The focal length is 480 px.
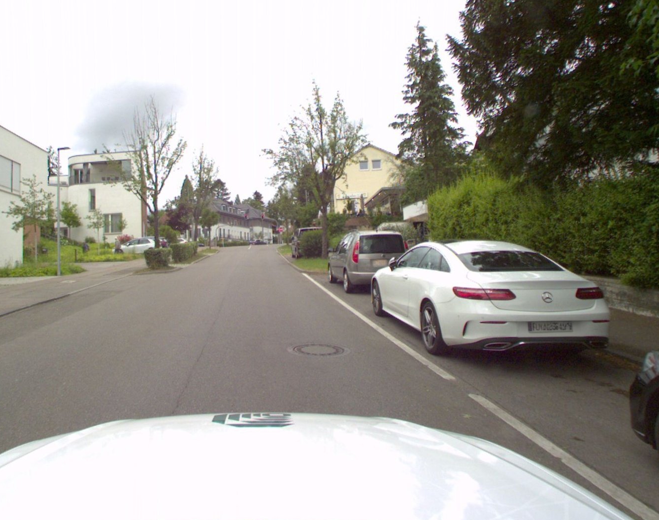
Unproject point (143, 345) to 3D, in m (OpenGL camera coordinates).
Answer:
(-2.71, -1.22, -6.64)

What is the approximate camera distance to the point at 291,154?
935 inches

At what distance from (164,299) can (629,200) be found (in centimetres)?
952

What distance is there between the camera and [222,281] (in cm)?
1573

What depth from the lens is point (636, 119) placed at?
27.9ft

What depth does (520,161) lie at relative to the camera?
36.8 ft

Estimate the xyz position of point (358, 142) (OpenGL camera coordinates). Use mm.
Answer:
(1261, 5908, -24748)

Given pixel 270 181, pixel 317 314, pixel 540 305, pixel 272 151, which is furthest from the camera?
pixel 270 181

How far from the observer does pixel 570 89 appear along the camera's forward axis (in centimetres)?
819

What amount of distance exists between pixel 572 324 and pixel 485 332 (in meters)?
0.88

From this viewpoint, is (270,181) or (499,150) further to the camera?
(270,181)

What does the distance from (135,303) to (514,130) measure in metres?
9.11

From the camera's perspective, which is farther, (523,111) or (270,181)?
(270,181)

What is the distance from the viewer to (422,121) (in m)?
22.5

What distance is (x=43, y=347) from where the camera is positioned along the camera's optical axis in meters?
6.60

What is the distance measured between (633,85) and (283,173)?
17.7 m

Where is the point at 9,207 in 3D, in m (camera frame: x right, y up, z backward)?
(-17.69, 2.79, -23.80)

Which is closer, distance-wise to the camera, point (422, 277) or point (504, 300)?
point (504, 300)

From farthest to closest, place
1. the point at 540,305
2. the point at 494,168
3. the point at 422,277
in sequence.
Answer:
the point at 494,168
the point at 422,277
the point at 540,305

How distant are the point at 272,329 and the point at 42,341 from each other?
11.9ft

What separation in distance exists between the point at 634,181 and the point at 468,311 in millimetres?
4587

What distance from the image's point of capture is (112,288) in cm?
1503

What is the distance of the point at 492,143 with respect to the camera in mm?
10992
